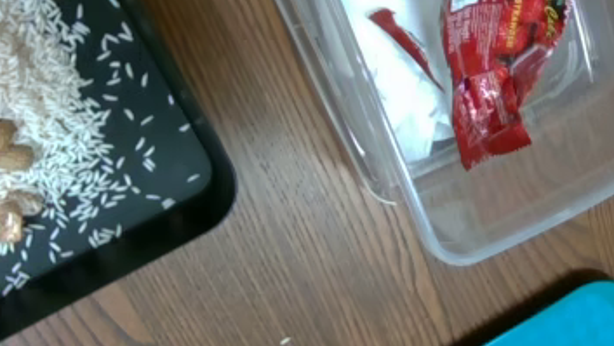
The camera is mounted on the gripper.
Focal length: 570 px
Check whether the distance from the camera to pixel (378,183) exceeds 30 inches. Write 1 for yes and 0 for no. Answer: 0
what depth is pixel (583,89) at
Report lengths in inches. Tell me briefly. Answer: Around 13.6 inches.
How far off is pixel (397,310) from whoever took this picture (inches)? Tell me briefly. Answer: I'd estimate 14.1 inches.
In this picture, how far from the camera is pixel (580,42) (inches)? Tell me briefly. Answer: About 13.5 inches from the camera.
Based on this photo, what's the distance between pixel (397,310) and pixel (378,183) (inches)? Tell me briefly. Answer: Roughly 3.4 inches.
